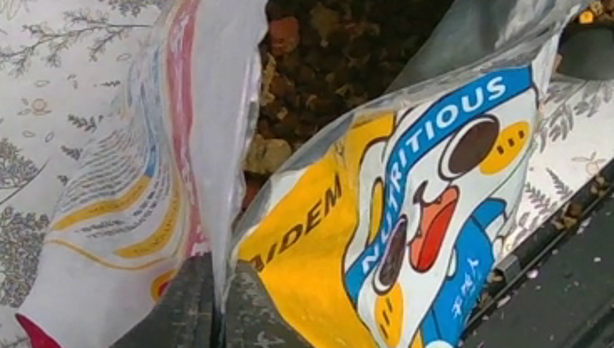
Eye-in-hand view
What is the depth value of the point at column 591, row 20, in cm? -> That's 43.6 cm.
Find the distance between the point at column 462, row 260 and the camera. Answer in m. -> I'd estimate 0.260 m.
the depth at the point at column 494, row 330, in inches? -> Around 16.8 in.
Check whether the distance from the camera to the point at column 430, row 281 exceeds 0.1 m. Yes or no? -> Yes
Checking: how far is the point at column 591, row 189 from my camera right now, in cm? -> Estimated at 47.1 cm.
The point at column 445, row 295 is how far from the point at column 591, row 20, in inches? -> approx 9.8 in
